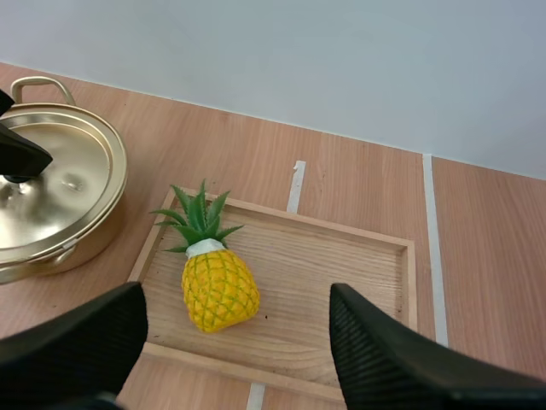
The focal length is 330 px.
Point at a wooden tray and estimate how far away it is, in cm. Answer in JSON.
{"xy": [296, 255], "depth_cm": 33.7}
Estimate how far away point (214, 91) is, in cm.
42.6
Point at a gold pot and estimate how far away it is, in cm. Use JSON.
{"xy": [61, 215], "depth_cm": 26.6}
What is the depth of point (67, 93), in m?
0.329
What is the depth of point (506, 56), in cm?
32.0
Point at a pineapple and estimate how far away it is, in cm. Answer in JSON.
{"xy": [218, 286], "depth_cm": 25.5}
